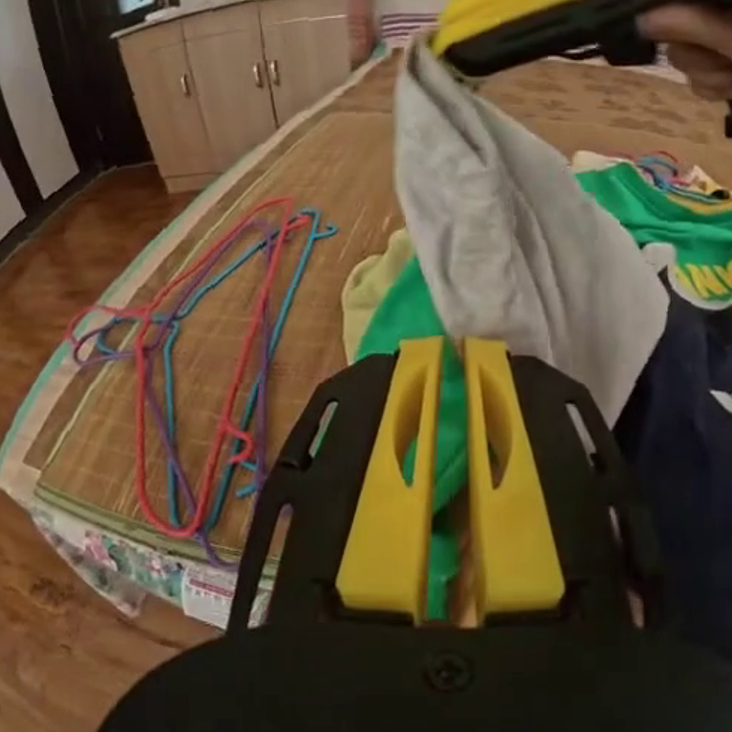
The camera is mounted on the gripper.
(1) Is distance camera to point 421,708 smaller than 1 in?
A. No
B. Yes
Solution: A.
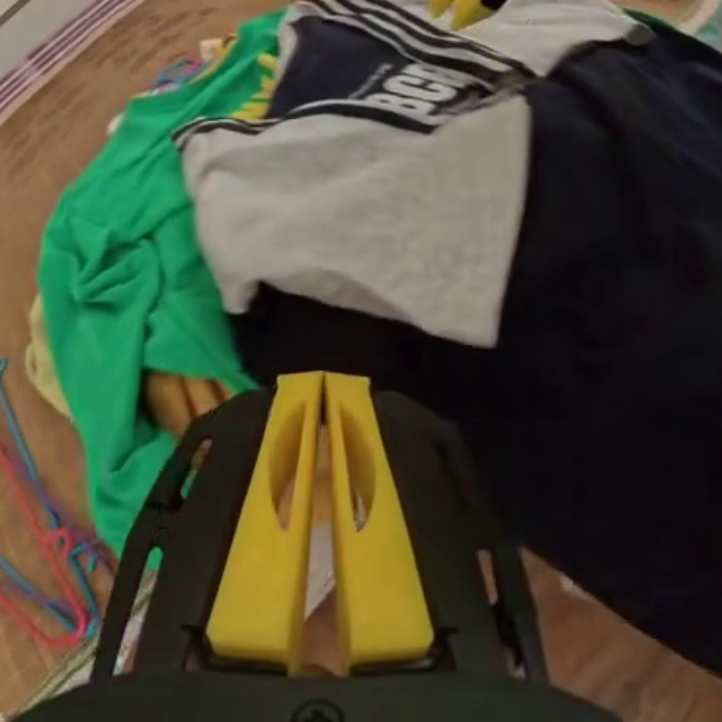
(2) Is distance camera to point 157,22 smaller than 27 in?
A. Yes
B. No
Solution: B.
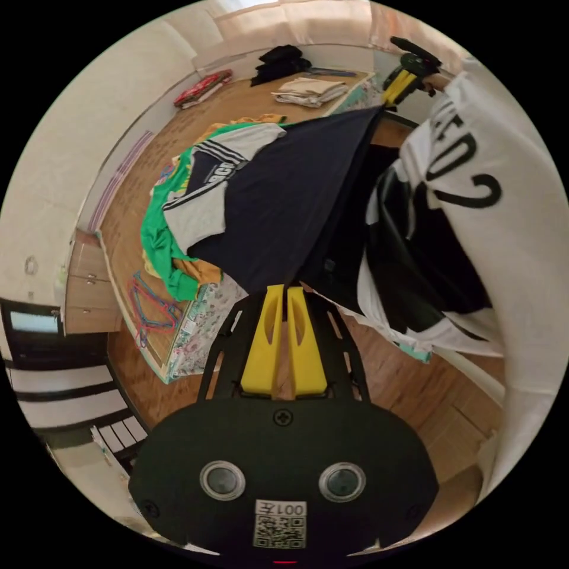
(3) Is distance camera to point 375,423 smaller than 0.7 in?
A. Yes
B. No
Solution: B.
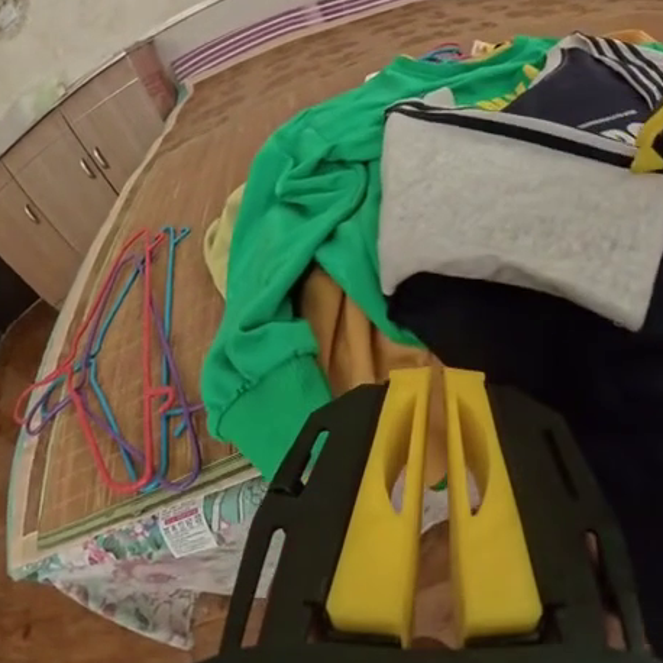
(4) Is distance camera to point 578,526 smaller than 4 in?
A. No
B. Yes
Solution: B.
